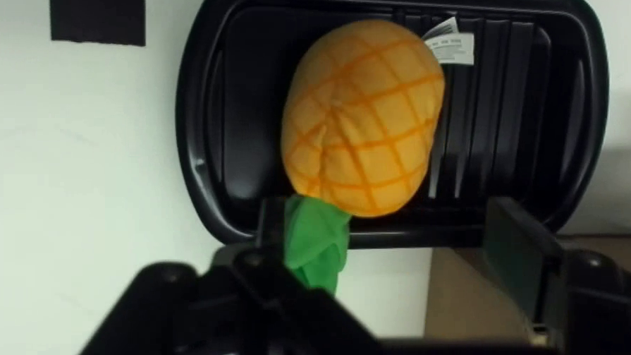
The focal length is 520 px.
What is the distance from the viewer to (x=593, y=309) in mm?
100

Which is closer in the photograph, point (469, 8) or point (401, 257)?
point (469, 8)

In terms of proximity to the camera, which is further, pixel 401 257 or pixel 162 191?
pixel 401 257

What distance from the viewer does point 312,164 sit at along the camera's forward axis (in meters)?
0.258

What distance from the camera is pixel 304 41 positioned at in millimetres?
299

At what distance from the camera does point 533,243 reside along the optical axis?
5.46 inches

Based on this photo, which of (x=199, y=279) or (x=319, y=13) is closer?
(x=199, y=279)

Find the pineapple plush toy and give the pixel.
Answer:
[363, 122]

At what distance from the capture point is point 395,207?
26.3 centimetres

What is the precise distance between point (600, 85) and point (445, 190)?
0.110m

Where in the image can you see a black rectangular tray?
(585, 45)

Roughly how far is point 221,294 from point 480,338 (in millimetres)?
216

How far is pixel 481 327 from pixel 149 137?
0.707ft

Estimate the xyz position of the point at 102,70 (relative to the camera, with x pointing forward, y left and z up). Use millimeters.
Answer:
(283, 120, 60)

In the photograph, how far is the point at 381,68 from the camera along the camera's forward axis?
248 mm

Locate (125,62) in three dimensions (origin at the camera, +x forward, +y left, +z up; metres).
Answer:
(0.285, 0.107, 0.065)

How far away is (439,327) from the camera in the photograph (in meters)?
0.343

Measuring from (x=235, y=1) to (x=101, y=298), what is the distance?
197mm

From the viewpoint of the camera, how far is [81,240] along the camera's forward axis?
12.01 inches
